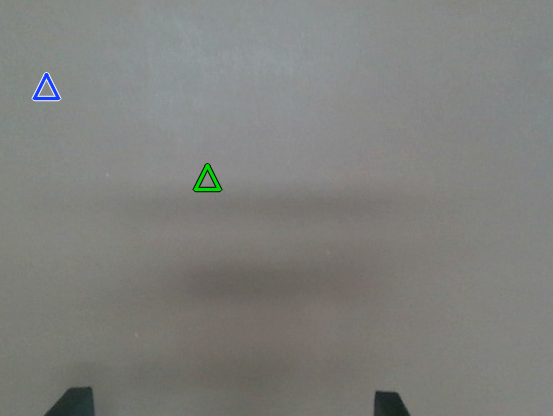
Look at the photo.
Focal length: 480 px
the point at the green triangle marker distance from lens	54.9 cm
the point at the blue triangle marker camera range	51.9 cm
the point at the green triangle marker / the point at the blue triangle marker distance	20.0 cm
